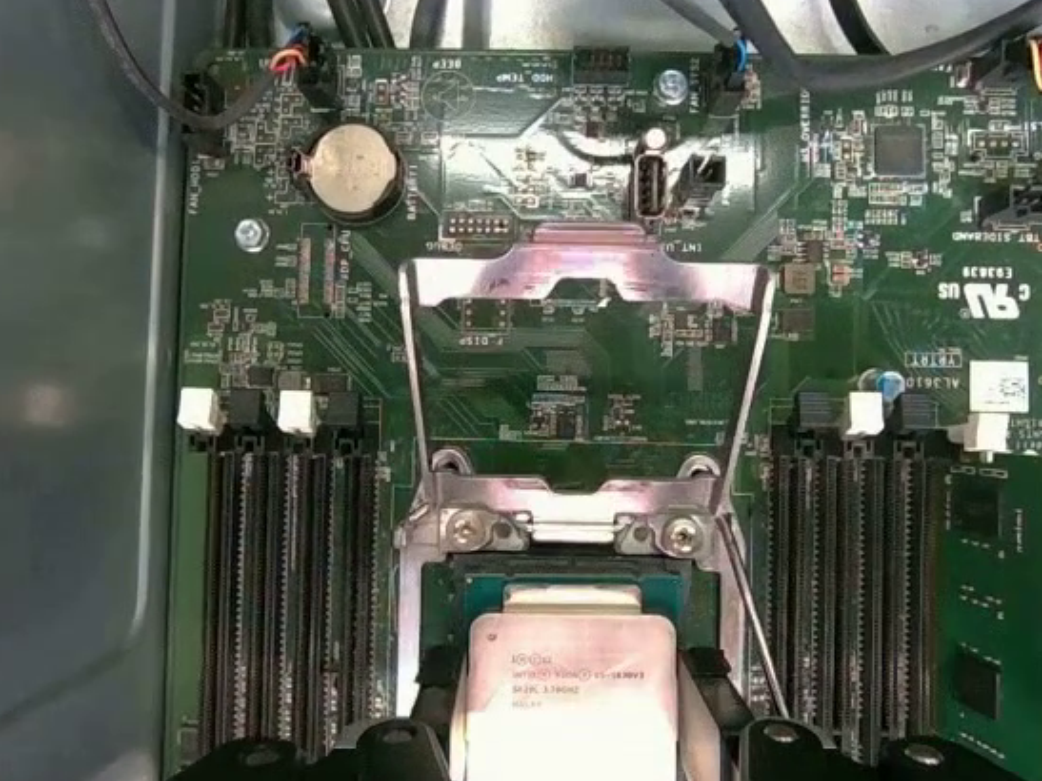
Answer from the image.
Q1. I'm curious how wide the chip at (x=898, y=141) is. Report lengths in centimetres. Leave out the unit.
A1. 1.1

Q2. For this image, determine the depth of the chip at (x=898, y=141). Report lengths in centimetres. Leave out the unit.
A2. 16.9

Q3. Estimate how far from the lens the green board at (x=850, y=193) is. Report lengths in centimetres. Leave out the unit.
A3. 16.9

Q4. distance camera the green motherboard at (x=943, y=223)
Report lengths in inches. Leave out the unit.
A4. 6.6

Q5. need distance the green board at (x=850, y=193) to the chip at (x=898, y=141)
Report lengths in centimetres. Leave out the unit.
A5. 1.6

